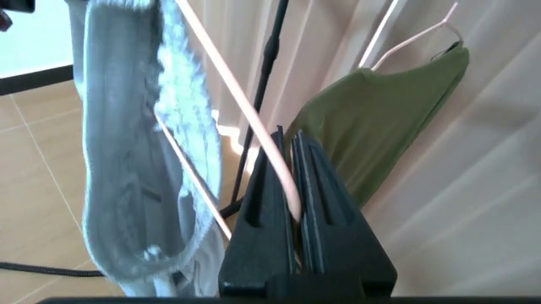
[request] What is the depth value of the spot at pixel x=24, y=129? [centimetres]
[reply] 134.1 cm
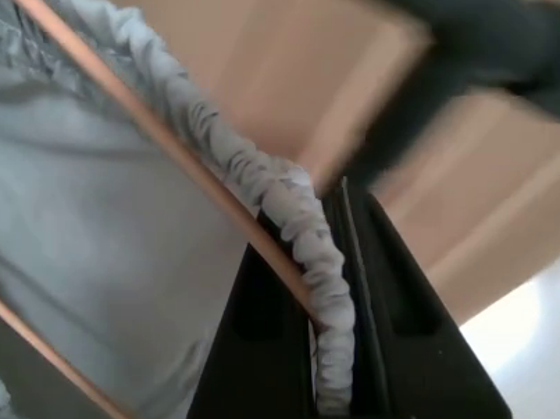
[request] What is the depth value of the spot at pixel x=427, y=183? [centimetres]
[reply] 67.8 cm
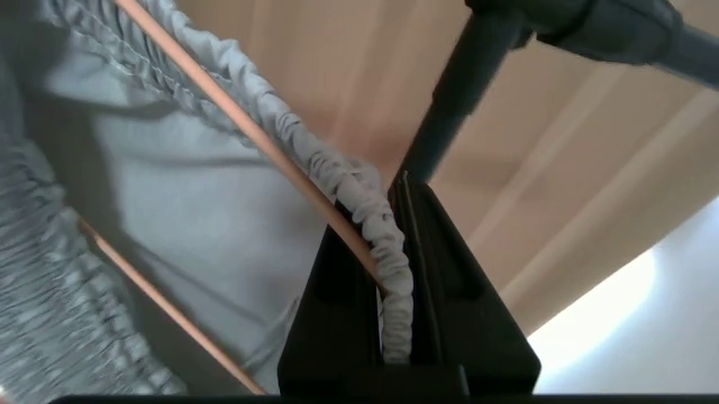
[request] What is the depth value of the spot at pixel x=560, y=141? [centimetres]
[reply] 61.7 cm
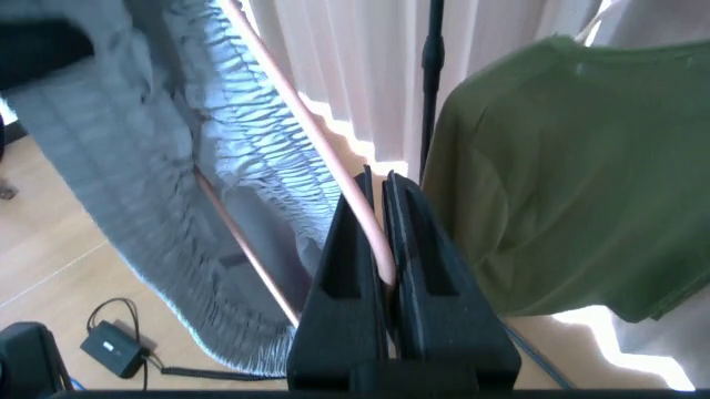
[request] What is the depth value of the spot at pixel x=602, y=21? [centimetres]
[reply] 49.6 cm
